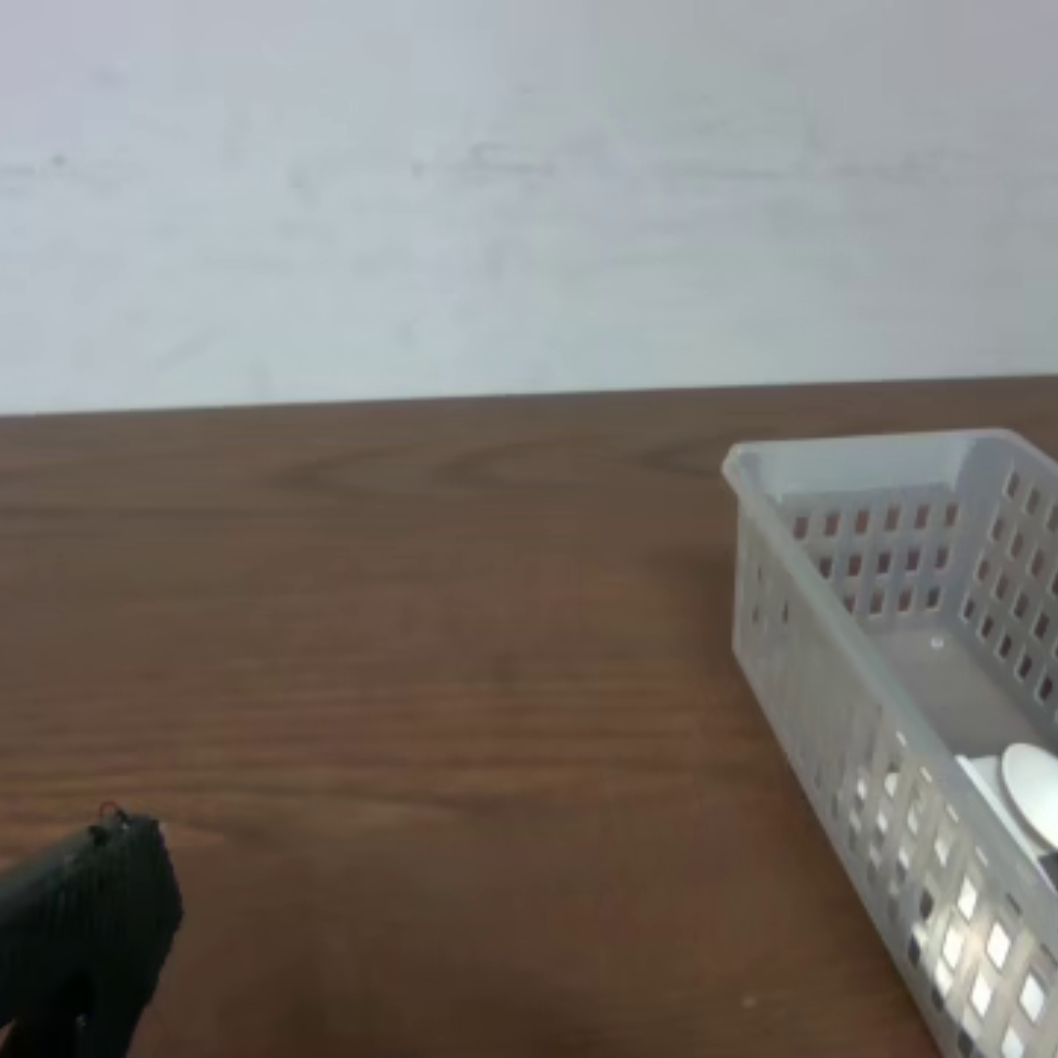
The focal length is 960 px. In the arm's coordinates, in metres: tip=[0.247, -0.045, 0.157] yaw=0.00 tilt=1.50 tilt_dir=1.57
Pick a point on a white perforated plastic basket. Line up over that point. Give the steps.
White perforated plastic basket: at (974, 618)
Going straight down, the gripper lands: below the image
Offset right in the image ≈ 0.164 m
Offset up in the image ≈ 0.266 m
Image right, in the arm's axes = (cos(yaw), sin(yaw)) = (cos(0.00), sin(0.00)) = (1.000, 0.000)
Image up, in the arm's axes = (-sin(yaw), cos(yaw)) = (0.000, 1.000)
Move = offset right * image right + offset up * image up = 0.164 * (1.000, 0.000) + 0.266 * (0.000, 1.000) = (0.164, 0.266) m
Target = tip + move = (0.247, -0.045) + (0.164, 0.266) = (0.411, 0.221) m
Distance to move = sqrt(0.164^2 + 0.266^2) = 0.312 m
Already lined up (within 0.02 m)? 0.312 >= 0.02, so no
